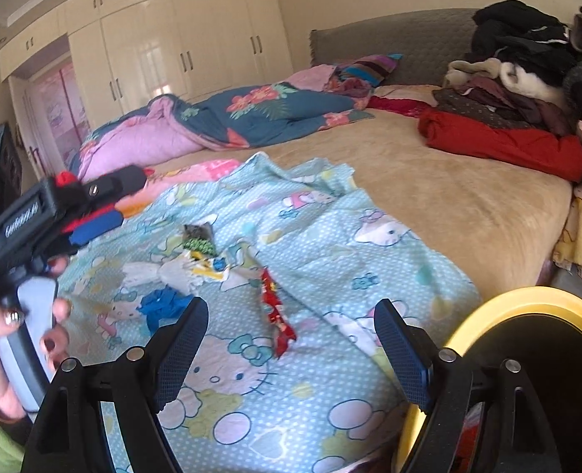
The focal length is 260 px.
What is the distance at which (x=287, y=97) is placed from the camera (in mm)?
866

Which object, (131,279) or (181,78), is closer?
(131,279)

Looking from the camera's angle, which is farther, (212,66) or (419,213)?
(212,66)

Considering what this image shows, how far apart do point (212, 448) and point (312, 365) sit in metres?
0.118

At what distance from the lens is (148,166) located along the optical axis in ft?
3.467

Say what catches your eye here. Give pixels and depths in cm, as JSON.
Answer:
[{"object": "white-and-yellow wrapper", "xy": [206, 268], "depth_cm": 30.6}, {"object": "red candy wrapper", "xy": [274, 317], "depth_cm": 23.0}, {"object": "floral quilt", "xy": [251, 116], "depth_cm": 84.5}, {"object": "crumpled blue scrap", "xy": [159, 306], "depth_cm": 26.1}, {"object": "bed", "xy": [439, 208], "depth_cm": 36.3}, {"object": "small dark foil packet", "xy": [196, 238], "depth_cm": 34.6}]

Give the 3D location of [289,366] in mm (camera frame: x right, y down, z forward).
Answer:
(-1, 114, 205)

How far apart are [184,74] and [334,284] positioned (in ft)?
9.248

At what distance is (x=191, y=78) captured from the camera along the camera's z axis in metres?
2.193

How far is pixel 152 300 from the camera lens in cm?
27.4

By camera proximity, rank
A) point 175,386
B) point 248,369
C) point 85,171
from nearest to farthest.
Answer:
point 175,386, point 248,369, point 85,171

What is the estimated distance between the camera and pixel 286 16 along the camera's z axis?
2134mm

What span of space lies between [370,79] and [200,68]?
1918 mm

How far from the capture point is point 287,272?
296mm

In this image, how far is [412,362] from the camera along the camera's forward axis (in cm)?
7.2

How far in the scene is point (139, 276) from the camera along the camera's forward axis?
0.319 metres

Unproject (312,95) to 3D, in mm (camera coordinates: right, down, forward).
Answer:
(83, -558, 900)

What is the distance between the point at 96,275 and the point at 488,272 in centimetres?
62.8
